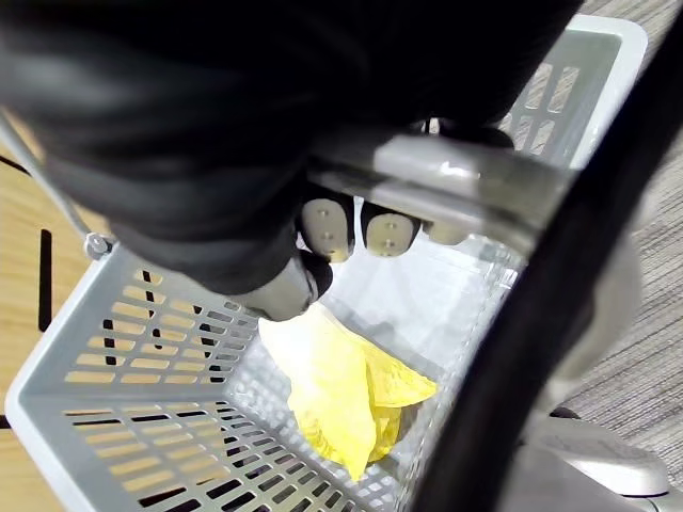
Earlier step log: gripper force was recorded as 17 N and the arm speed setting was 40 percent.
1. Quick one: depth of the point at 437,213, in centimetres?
Estimated at 6.6 cm.
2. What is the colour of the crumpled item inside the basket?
Bright yellow
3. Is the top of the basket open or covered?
The top of the basket is open.
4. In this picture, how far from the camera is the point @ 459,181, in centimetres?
Looks like 6.0 cm.
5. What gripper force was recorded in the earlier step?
The recorded gripper force was 17 N.
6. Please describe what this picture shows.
A robotic hand with black and light-coloured parts is positioned over a grey plastic basket with slotted sides, which holds a crumpled yellow item.
